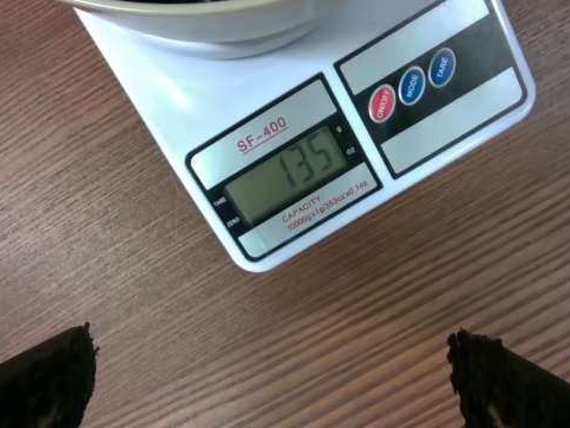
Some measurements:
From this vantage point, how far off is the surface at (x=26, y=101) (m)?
0.178

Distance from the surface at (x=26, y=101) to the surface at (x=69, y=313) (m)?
0.103

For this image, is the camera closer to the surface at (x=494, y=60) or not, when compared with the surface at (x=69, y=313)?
Yes

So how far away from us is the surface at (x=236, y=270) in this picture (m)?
0.187

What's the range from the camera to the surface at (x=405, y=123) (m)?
0.163

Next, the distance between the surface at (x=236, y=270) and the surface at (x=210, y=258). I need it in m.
0.014

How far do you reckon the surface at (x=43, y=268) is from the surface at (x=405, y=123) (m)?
0.182

